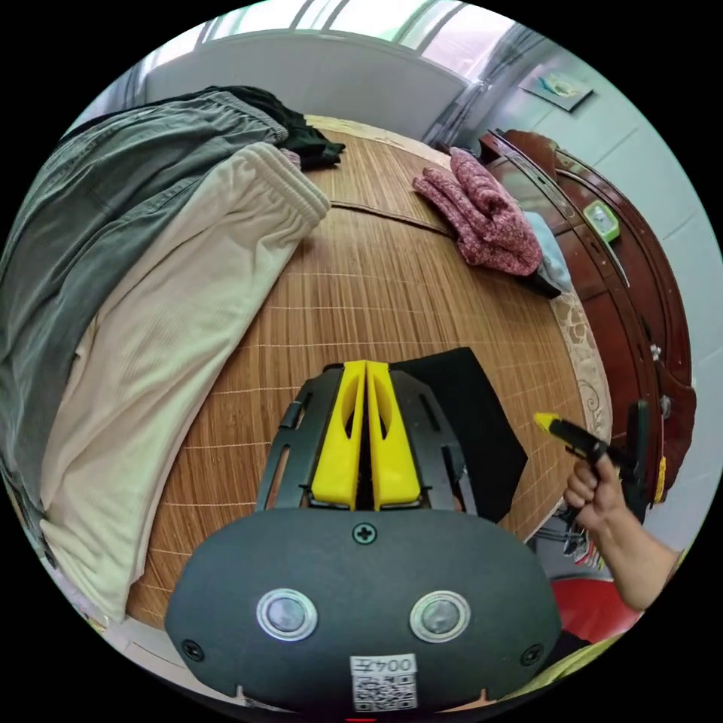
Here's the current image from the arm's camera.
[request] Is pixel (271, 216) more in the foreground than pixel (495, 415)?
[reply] Yes.
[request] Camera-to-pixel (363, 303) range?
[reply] Roughly 28.7 centimetres.
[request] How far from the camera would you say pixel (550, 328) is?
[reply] It's 50.0 centimetres away.
